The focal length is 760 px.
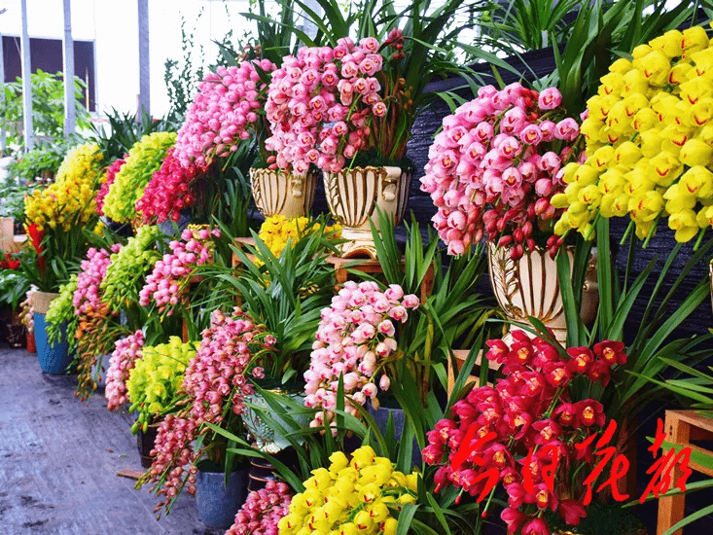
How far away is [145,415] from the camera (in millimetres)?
2724

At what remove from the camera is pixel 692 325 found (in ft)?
5.00

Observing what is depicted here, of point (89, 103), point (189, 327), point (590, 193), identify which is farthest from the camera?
point (89, 103)

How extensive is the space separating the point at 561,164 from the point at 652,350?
1.17 ft

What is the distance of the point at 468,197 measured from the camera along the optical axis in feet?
4.60

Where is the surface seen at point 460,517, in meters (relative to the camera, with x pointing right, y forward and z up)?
(0.21, 1.55, -0.51)

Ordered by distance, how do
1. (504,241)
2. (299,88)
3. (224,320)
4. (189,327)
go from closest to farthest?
1. (504,241)
2. (299,88)
3. (224,320)
4. (189,327)

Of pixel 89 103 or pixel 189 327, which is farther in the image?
pixel 89 103

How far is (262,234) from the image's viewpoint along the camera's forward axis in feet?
8.39

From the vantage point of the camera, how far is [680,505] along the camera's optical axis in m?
1.14

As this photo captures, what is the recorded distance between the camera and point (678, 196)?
0.97 meters

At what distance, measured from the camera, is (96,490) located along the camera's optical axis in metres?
2.80

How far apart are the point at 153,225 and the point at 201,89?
1.02 m

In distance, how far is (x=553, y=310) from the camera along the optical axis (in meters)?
1.47

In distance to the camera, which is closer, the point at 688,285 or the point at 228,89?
the point at 688,285

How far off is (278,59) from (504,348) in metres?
1.63

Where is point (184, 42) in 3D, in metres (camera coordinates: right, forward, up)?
(-0.93, 4.08, 1.21)

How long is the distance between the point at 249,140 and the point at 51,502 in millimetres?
1489

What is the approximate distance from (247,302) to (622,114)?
5.15ft

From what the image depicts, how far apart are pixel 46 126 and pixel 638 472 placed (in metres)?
8.98

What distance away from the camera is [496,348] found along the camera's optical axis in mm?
1318

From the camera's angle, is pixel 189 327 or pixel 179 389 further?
pixel 189 327

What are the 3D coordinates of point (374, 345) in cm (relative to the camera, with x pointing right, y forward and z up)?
(5, 185, -19)
